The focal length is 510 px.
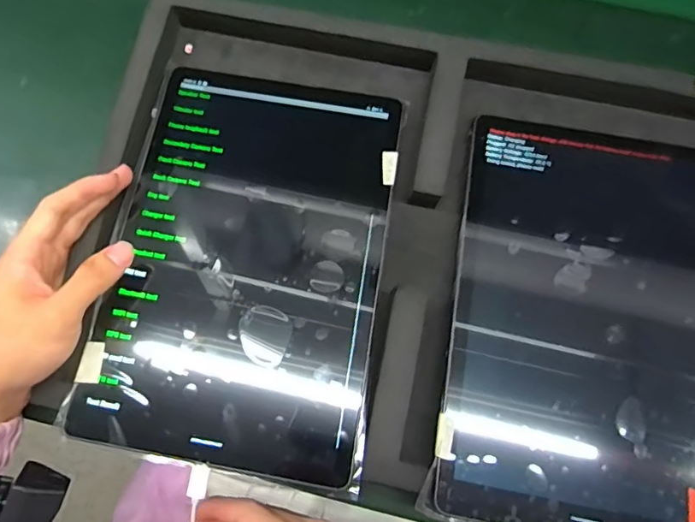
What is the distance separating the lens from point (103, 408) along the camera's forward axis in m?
0.281

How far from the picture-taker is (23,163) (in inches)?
13.81

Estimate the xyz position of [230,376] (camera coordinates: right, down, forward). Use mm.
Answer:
(-69, 68, 293)

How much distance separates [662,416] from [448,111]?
0.221 m

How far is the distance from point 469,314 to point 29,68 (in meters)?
0.369

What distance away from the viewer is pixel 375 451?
295 mm

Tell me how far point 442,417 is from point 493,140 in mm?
186

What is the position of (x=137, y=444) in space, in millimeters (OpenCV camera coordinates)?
(-119, 104, 278)

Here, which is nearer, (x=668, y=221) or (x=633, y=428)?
(x=633, y=428)

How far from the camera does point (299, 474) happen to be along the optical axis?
28.1 cm

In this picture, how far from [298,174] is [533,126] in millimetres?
422

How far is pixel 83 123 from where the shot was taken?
0.366m

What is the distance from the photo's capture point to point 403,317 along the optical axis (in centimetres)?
31.3

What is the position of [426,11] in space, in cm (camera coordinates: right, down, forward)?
(5.9, -18.8, 39.0)

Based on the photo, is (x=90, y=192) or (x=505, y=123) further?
(x=505, y=123)

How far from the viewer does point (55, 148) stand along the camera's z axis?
0.358 meters

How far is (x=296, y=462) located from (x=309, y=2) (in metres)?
0.331

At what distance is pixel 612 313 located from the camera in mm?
323

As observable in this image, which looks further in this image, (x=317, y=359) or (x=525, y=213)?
(x=525, y=213)

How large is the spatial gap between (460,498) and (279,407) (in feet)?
0.368

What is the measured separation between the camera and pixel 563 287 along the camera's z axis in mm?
328
